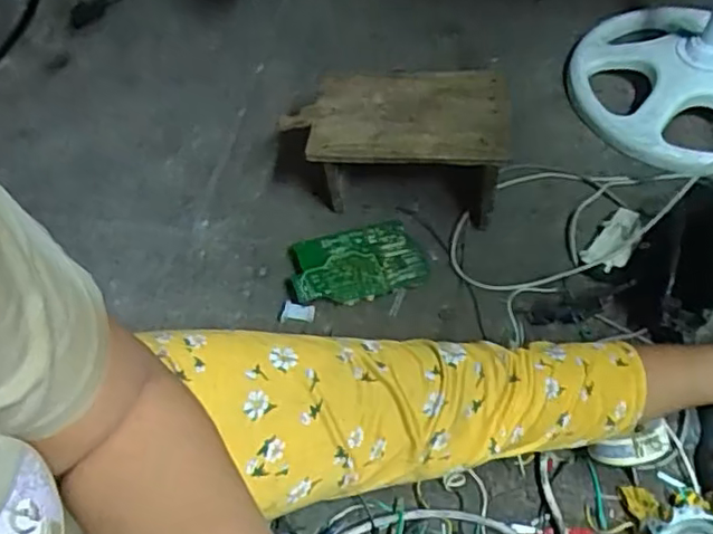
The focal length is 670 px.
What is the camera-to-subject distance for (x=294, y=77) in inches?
47.20

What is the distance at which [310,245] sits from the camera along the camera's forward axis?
1.00 m

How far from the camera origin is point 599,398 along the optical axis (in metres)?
0.70

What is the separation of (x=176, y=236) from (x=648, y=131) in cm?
78.0

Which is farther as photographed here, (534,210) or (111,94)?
(111,94)

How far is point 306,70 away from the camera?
118.7cm

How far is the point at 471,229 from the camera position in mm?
1040

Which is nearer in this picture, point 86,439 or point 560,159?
point 86,439

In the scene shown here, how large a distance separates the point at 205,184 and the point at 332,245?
26.4 cm

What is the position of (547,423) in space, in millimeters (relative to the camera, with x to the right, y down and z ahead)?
(191, 157, 677)

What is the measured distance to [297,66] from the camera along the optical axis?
120.7 centimetres

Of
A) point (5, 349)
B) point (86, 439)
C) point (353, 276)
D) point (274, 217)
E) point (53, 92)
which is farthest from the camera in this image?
point (53, 92)

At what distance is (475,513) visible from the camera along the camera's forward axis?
0.79 metres

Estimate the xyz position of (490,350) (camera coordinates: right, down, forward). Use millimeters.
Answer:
(131, 82, 663)

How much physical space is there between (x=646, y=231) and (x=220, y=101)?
2.488 feet

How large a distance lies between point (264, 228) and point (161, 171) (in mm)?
219

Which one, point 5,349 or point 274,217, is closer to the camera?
point 5,349

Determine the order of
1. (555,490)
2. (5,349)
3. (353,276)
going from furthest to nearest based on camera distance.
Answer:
(353,276) → (555,490) → (5,349)

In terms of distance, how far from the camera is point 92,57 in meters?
1.32

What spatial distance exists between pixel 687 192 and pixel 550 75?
1.328 ft

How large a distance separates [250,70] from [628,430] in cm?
89.1

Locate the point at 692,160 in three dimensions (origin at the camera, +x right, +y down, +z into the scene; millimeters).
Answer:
(531, -169, 1067)

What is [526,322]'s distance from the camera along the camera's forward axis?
93.6 cm
